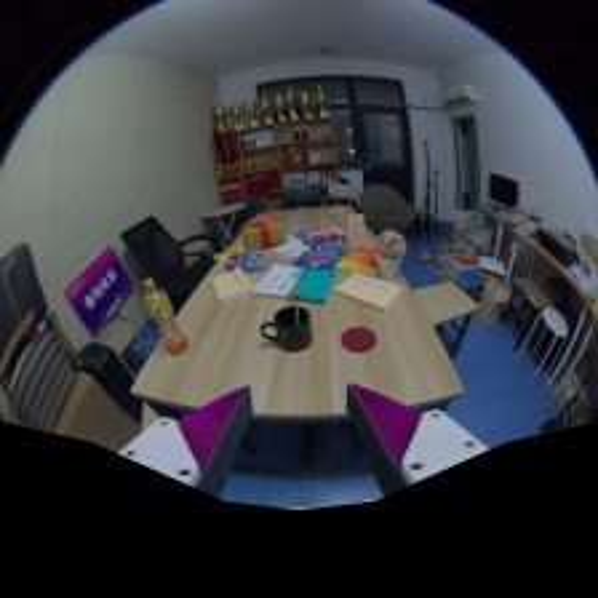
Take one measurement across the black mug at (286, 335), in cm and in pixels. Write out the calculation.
Real size ≈ 11.1 cm
Opposite edges: (286, 308), (286, 351)
Size in the image = 351 - 308 = 43 px
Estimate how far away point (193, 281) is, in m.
1.645
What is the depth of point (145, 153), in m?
1.507
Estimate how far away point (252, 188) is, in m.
3.129
